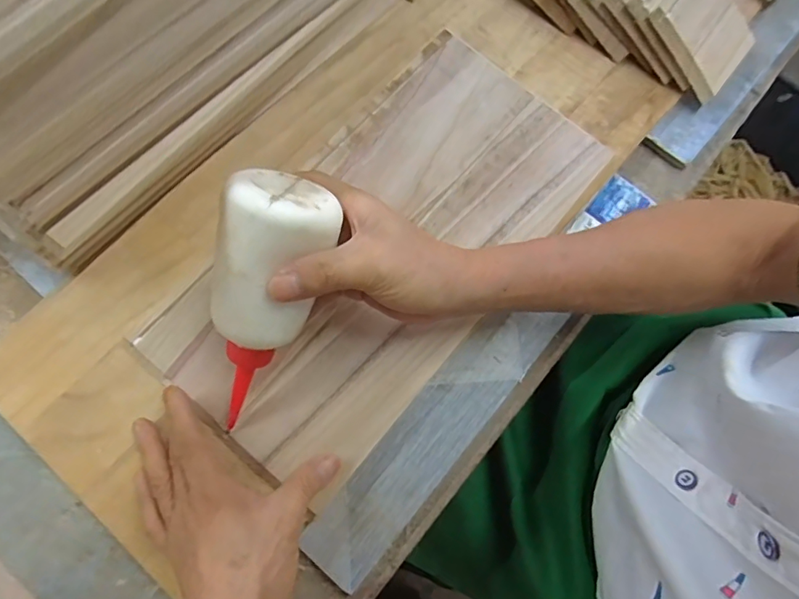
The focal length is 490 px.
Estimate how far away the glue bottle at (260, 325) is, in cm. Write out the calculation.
Endpoints: (274, 169), (230, 430)
Physical size: about 15.5 cm
Apparent size = sqrt((274 - 230)^2 + (430 - 169)^2) = 265 px
Depth = focal length * physical size / apparent size = 490 * 15.5 / 265 = 28.7 cm
